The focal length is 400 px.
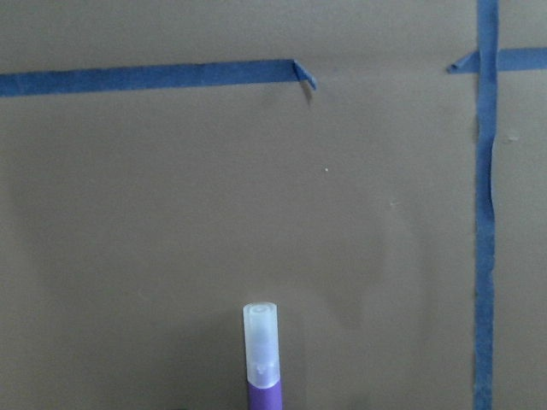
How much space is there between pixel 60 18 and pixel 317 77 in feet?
0.38

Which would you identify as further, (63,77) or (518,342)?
(518,342)

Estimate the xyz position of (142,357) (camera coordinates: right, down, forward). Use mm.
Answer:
(-64, 74, 190)

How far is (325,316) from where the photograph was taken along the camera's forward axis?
0.633ft

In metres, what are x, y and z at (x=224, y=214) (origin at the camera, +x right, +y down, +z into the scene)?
(-0.023, 0.005, 0.184)

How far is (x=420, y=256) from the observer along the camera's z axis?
19.2 centimetres

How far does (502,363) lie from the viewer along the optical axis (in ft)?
0.66

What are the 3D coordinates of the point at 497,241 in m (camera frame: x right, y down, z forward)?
(0.109, 0.018, 0.193)

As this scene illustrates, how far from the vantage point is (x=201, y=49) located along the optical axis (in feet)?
0.57

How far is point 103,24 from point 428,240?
7.01 inches

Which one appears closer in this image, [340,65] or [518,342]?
[340,65]

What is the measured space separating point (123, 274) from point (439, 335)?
0.516 ft

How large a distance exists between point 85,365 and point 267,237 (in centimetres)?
10.7

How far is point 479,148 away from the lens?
18.7cm

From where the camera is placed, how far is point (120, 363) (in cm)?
19.0

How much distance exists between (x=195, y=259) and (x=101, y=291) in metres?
0.05

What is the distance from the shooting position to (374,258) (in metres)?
0.19

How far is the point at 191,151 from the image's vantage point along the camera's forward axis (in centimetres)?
18.0

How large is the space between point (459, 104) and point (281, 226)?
101mm

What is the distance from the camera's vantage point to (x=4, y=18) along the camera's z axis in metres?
0.17
